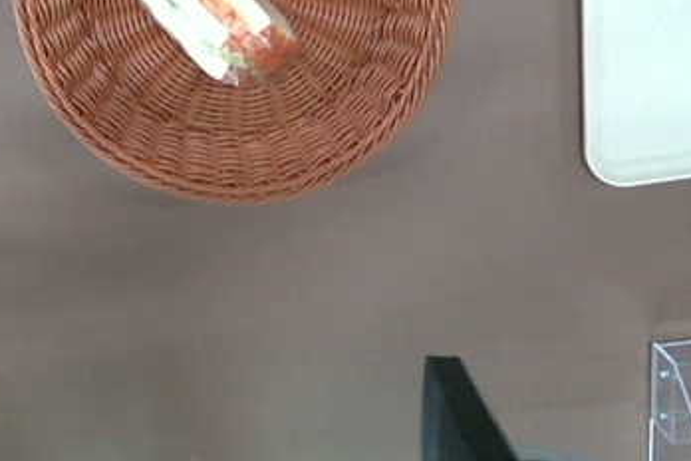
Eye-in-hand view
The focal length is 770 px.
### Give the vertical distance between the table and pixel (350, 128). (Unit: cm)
3.8 centimetres

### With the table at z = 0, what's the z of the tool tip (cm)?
42.4 centimetres

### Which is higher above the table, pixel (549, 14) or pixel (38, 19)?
Pixel (38, 19)

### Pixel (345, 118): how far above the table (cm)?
2.9 centimetres

